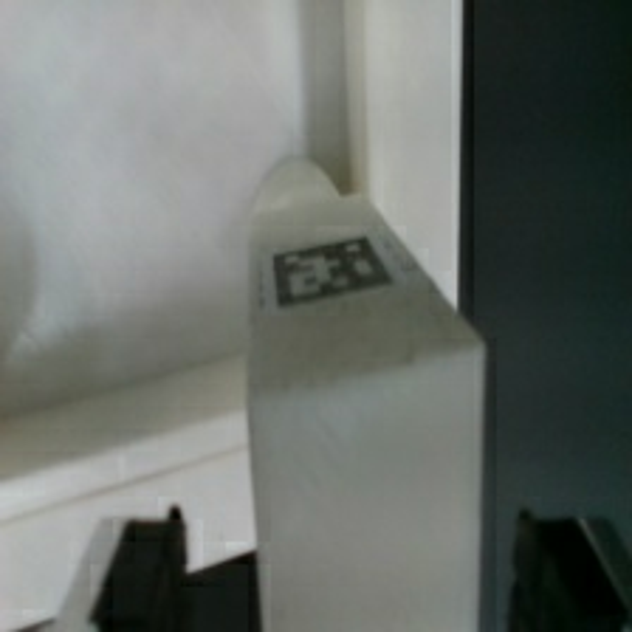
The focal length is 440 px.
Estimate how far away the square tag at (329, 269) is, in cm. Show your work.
Real size ≈ 2.1 cm
Edge pixels: (274, 281), (379, 259)
Apparent size = sqrt((379 - 274)^2 + (281 - 259)^2) = 107 px
Depth = focal length * real size / apparent size = 440 * 2.1 / 107 = 8.6 cm
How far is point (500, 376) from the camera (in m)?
0.176
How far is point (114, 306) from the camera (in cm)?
14.5
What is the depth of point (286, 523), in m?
0.062
